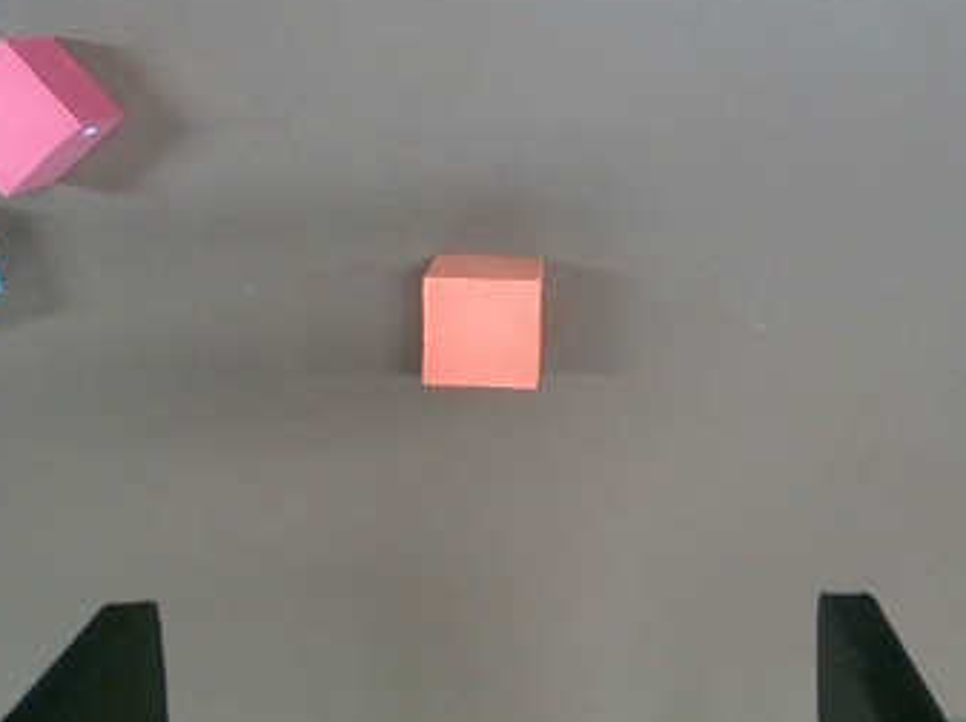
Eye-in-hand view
Operator: Give the horizontal direction the red block at (27, 110) has to move in to be centred in the image.
Robot: right
Operator: is the orange cube at (480, 296) too wide for a gripper opening of 10 cm?
Robot: nope
Operator: which direction does the red block at (27, 110) need to be dragged to reach the orange cube at (480, 296), right or left?
Robot: right
